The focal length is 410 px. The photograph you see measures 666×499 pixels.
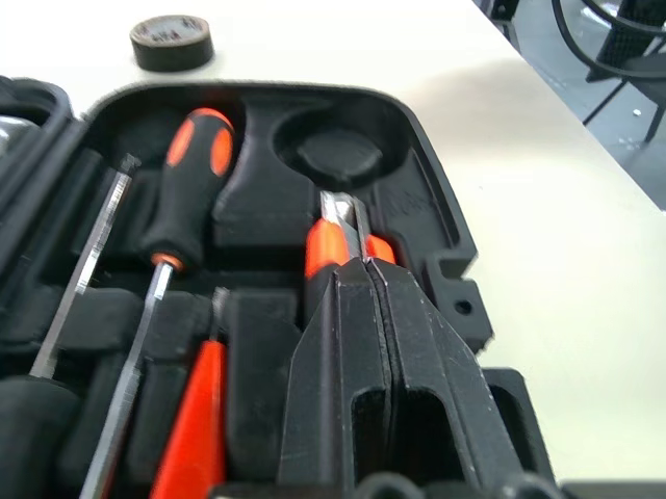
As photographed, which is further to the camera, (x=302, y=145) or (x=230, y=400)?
(x=302, y=145)

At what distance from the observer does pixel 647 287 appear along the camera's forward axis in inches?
6.20

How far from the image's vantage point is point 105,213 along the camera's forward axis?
0.14 meters

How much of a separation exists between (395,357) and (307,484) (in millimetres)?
21

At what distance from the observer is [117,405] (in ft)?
0.32

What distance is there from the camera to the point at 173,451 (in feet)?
0.30

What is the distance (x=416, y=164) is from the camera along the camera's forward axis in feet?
0.53

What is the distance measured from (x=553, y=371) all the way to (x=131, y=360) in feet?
0.42

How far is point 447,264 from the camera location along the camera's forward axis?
127 mm

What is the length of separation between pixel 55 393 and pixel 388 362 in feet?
0.28

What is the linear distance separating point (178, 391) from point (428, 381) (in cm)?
7.1

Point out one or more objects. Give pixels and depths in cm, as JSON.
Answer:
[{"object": "black tape roll", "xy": [173, 43], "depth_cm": 24.8}, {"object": "knife", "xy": [330, 237], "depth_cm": 12.4}]

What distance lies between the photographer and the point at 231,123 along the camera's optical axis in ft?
0.60

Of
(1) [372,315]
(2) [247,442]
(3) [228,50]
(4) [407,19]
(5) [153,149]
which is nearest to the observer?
(1) [372,315]

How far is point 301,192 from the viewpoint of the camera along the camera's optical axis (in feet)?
0.49

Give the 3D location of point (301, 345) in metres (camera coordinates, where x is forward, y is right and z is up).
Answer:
(0.067, -0.005, -0.016)

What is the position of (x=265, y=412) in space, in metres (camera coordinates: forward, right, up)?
(0.098, -0.017, -0.039)

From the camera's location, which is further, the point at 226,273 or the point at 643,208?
the point at 643,208
